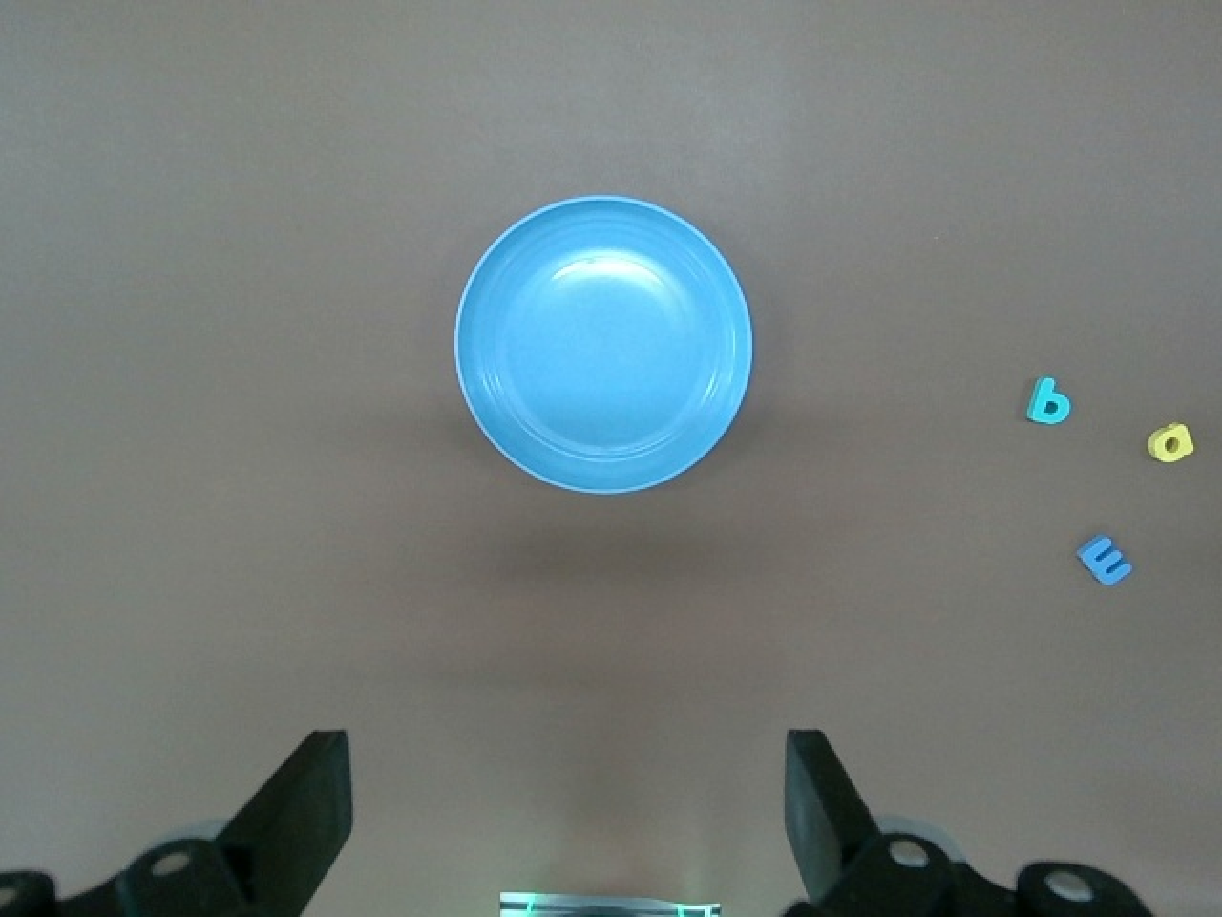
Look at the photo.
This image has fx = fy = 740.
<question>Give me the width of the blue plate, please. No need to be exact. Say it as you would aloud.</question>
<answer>twenty centimetres</answer>
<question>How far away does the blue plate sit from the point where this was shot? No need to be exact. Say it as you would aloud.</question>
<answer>fifty-one centimetres</answer>
